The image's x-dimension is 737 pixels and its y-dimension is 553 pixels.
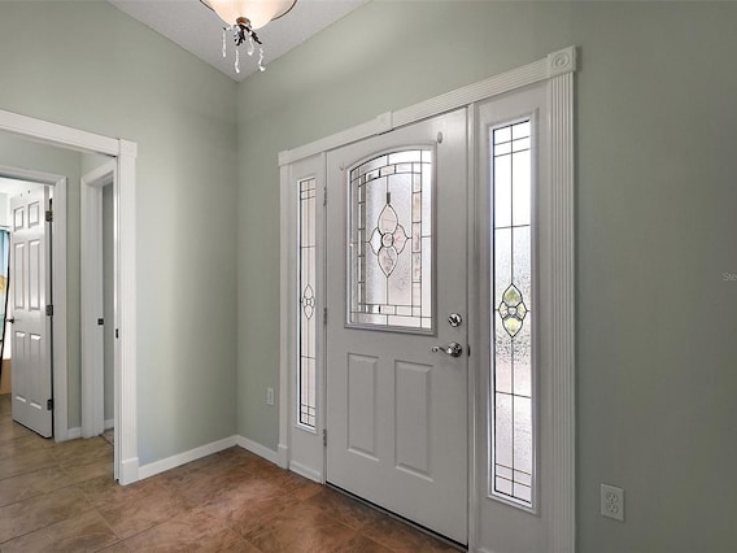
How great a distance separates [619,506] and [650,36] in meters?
1.80

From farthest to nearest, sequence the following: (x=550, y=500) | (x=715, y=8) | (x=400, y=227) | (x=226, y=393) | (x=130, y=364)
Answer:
(x=226, y=393), (x=130, y=364), (x=400, y=227), (x=550, y=500), (x=715, y=8)

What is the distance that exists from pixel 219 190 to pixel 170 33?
43.6 inches

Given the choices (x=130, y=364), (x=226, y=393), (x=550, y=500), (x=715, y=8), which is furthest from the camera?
(x=226, y=393)

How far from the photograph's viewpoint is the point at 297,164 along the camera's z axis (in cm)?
289

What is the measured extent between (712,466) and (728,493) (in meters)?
0.09

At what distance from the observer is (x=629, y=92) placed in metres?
1.64

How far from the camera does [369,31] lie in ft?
8.11

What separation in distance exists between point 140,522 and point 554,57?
3.07 meters

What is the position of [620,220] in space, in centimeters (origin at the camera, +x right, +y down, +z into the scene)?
(98, -22, 166)

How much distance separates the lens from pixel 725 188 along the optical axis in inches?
57.4

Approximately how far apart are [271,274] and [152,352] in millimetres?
983

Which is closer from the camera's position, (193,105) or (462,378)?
(462,378)

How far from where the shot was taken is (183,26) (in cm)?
277

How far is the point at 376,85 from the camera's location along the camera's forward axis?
7.98ft

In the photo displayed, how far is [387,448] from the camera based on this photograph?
235 cm

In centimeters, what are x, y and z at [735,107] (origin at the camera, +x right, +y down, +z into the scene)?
(123, -57, 144)

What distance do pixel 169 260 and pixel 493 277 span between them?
2.24 meters

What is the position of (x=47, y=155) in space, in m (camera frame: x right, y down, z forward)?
(-2.70, -1.02, 3.40)

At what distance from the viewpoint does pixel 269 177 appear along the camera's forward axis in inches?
121

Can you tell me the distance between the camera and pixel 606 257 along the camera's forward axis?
66.4 inches

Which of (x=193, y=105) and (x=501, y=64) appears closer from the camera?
(x=501, y=64)

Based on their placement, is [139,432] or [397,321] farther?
[139,432]
